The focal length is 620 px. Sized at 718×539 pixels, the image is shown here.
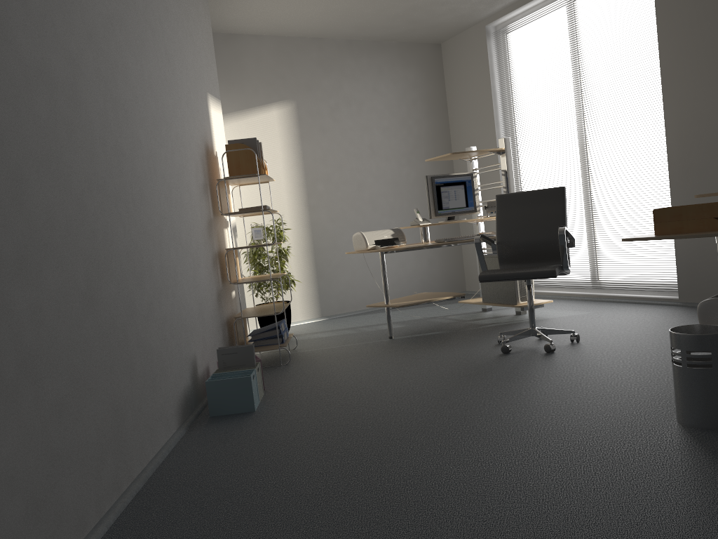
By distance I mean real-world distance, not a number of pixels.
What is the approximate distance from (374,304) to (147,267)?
8.24 feet

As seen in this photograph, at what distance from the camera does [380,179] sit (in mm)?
6993

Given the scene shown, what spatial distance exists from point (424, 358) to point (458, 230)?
11.8 feet

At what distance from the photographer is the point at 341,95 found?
6.76 meters

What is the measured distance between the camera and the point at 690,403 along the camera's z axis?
2.40 m

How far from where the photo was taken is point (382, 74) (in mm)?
7002

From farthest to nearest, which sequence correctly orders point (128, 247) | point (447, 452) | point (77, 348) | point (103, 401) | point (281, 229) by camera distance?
point (281, 229) > point (128, 247) > point (447, 452) > point (103, 401) > point (77, 348)

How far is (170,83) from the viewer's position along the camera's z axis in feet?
12.2

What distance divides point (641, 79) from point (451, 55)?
2.49m

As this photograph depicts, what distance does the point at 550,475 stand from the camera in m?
2.12

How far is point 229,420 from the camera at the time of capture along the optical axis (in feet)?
10.6

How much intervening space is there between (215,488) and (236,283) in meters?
2.28

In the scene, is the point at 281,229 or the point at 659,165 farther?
the point at 281,229

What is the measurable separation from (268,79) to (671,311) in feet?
14.2

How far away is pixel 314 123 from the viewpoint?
260 inches

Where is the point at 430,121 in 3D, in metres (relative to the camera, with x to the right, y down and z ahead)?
(0.84, -1.74, 7.31)

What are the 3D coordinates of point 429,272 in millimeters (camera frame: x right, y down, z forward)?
(828, 37, 7305)

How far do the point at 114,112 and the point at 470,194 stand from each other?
3507mm

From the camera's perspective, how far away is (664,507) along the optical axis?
5.95 feet

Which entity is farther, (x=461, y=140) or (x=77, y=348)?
(x=461, y=140)

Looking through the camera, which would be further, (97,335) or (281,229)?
(281,229)

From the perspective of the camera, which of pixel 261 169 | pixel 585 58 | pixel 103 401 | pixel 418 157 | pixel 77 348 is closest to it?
pixel 77 348

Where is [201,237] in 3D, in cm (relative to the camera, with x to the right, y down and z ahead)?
(-103, -21, 405)
